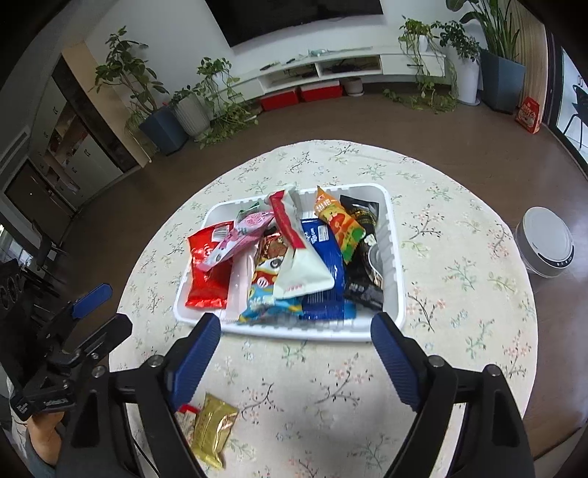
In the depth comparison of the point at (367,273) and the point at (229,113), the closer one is the point at (367,273).
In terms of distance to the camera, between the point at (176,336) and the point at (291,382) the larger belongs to the point at (176,336).
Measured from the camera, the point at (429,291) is 20.0 centimeters away.
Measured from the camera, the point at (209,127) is 180.6 centimeters away.
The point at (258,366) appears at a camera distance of 21.5 centimeters.
